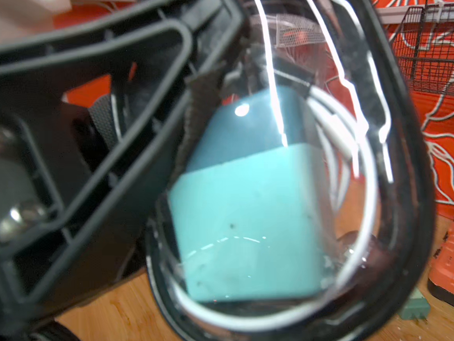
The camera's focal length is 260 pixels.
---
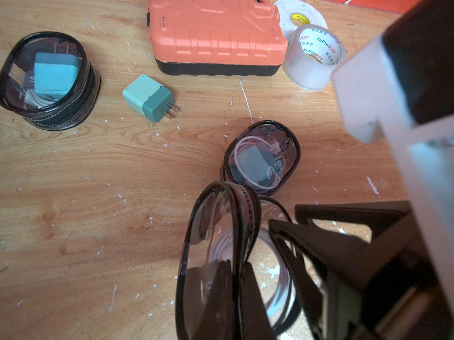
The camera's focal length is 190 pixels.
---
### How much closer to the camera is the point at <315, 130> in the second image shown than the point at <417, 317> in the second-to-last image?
46 millimetres

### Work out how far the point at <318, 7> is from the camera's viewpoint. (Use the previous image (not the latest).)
Approx. 60 millimetres

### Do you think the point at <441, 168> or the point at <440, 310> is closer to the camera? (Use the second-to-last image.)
The point at <440, 310>

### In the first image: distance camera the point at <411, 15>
Approx. 496 millimetres

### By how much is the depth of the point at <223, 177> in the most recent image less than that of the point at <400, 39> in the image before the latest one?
304 millimetres

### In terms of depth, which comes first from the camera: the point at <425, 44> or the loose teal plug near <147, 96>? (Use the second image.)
The point at <425, 44>

